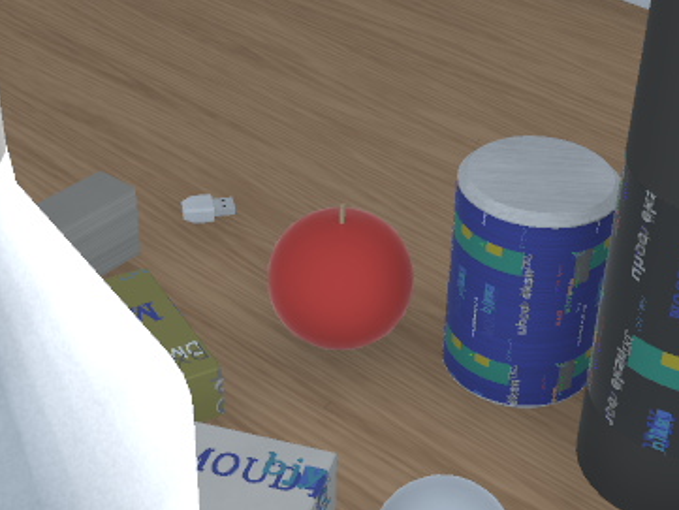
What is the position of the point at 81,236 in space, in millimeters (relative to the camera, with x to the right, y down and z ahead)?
(-131, -10, 675)

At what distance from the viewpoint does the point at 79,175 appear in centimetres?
78.0

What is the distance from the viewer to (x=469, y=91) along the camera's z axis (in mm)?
879

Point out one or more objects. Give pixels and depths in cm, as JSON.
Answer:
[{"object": "can", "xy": [527, 270], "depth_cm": 56.8}, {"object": "plug", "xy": [205, 207], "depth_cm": 73.7}]

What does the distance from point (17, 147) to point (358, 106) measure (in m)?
0.216

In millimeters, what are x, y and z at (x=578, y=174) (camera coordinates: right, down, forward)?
(106, -36, 582)

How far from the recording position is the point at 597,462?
1.860ft

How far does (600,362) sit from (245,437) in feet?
0.500

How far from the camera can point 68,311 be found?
235mm

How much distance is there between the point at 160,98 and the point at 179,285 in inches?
8.13

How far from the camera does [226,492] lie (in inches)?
19.28

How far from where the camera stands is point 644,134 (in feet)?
1.581

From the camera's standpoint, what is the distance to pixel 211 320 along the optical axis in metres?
0.669

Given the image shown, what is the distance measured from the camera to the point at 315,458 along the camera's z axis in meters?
0.505
